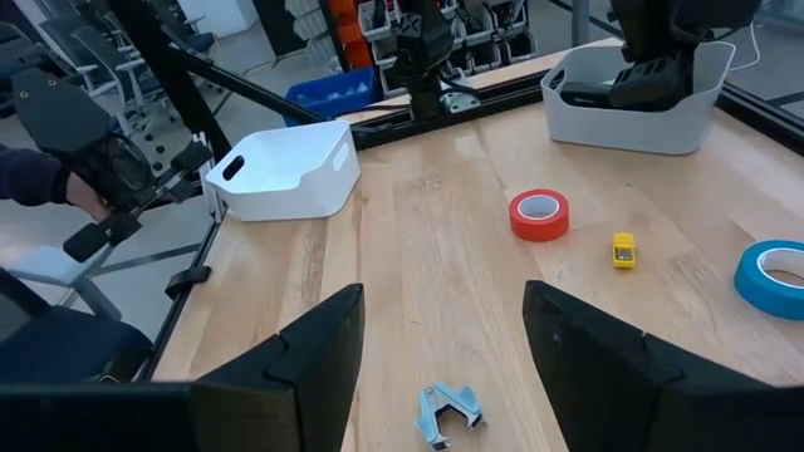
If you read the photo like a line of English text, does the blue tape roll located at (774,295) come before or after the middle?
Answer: after
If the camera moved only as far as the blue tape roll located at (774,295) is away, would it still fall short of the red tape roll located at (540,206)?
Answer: yes
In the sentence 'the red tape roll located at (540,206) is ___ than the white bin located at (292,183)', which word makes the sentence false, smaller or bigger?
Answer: bigger
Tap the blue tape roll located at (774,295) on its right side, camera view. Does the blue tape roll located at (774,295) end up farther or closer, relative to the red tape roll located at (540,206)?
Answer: closer
